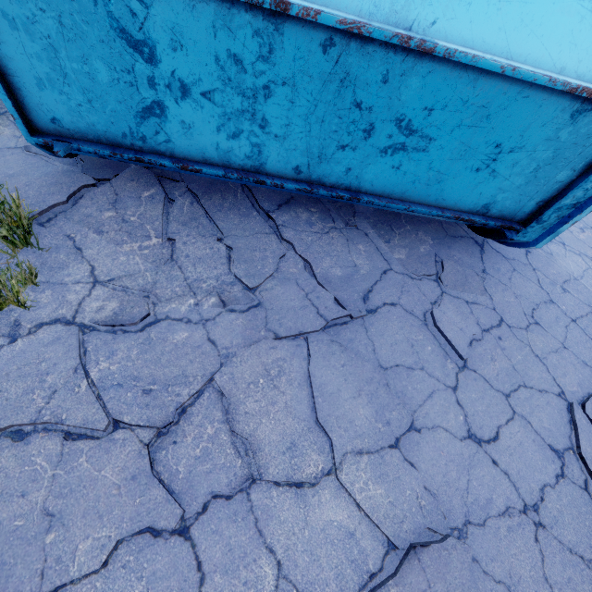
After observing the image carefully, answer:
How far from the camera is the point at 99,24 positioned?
6.59 ft

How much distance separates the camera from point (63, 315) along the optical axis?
2.45 metres

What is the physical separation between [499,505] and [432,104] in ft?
10.5

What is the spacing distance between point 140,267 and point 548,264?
17.7 feet

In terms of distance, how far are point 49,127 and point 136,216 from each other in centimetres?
97

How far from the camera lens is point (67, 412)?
1.99 meters

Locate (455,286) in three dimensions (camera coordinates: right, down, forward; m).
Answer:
(1.95, -0.12, 3.62)

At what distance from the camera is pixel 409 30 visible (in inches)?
78.7

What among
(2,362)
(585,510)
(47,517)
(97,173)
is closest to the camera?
(47,517)

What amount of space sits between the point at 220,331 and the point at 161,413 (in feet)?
2.64

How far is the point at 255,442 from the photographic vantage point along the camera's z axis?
7.10ft

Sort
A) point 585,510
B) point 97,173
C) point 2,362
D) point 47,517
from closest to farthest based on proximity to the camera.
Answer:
point 47,517
point 2,362
point 585,510
point 97,173

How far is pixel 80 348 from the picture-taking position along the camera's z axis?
232 cm

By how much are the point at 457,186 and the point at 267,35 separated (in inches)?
87.5

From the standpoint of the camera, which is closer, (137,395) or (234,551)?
(234,551)

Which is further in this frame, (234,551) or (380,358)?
(380,358)

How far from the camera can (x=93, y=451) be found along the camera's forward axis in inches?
75.6

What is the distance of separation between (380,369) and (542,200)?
2.58 metres

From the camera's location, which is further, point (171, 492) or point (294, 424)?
point (294, 424)

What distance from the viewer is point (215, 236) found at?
326cm

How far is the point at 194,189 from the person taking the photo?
3639 mm

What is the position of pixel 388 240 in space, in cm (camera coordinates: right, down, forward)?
(121, -72, 387)

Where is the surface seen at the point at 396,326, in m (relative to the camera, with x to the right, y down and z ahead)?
(1.05, 0.32, 3.09)
